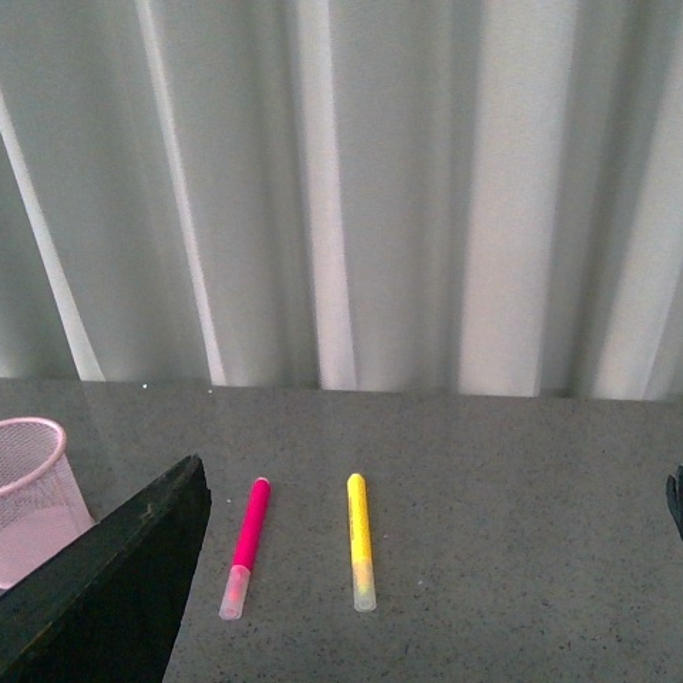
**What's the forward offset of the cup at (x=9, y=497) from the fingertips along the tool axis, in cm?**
19.8

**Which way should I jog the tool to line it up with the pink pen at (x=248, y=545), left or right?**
left

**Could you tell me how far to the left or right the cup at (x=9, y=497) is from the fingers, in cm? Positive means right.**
-25.9

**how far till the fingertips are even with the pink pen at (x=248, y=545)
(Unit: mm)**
231

